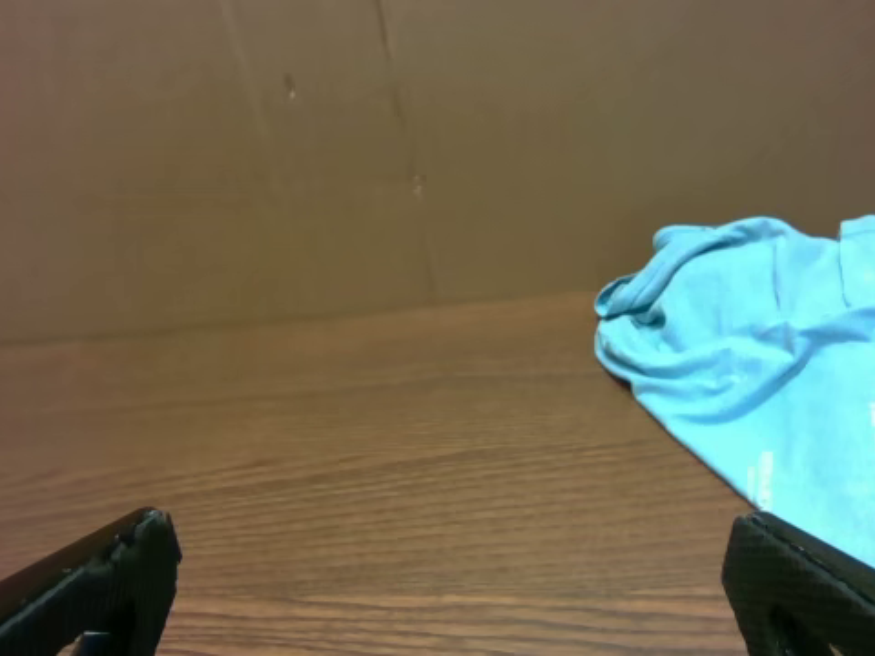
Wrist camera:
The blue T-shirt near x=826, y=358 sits thirty-six centimetres from the camera.
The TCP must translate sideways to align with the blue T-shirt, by twenty-three centimetres right.
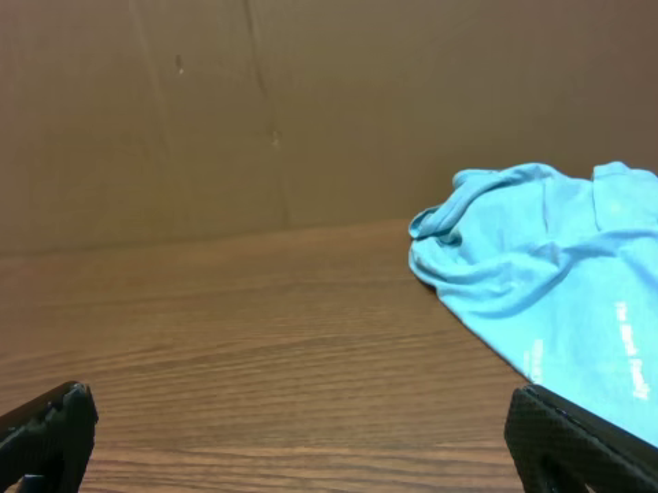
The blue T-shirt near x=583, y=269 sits thirty-six centimetres from the camera.
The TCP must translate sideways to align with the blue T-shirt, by twenty-three centimetres right.
